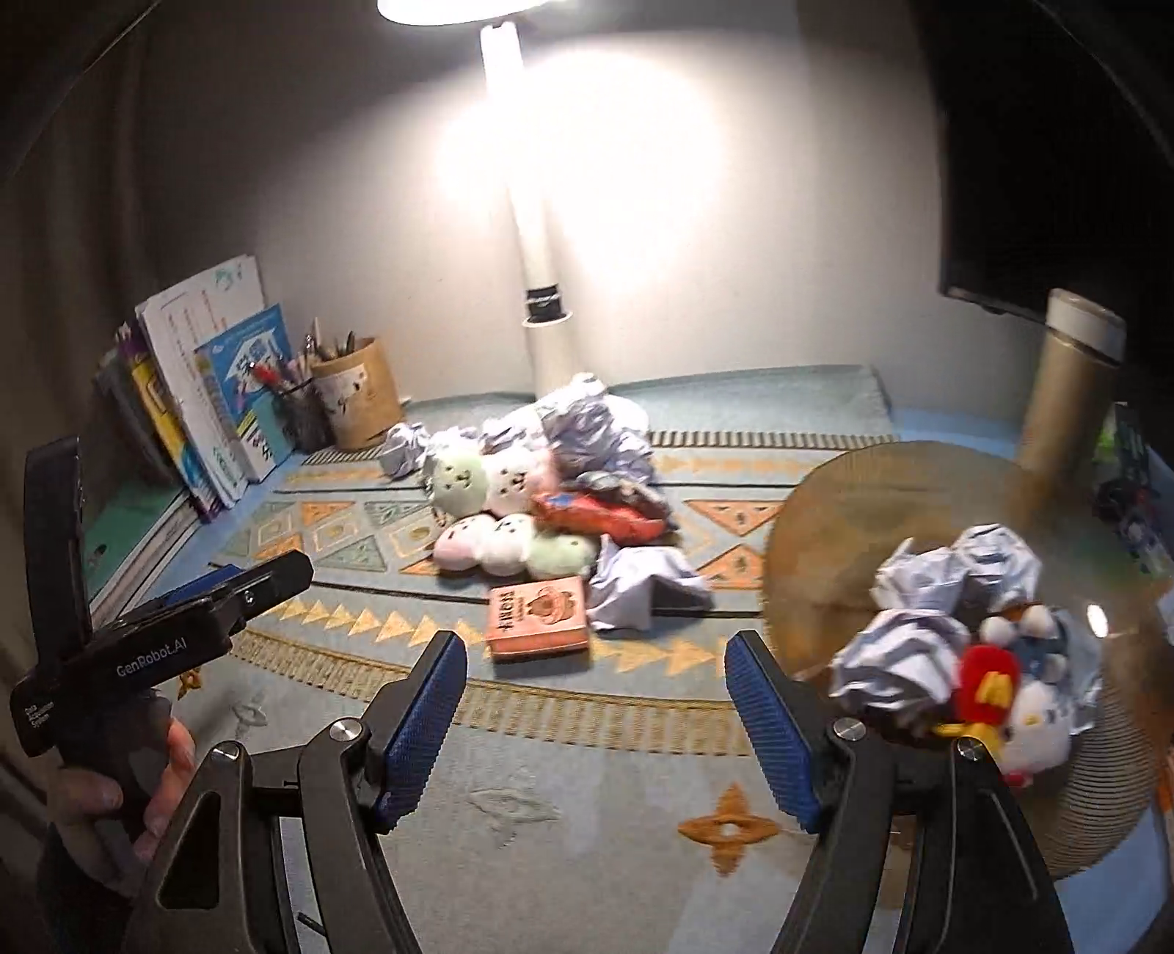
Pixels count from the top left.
Side to side, the width of the orange card box is about 0.06 m.
From the viewpoint of this photo, the orange card box is 0.25 m away.
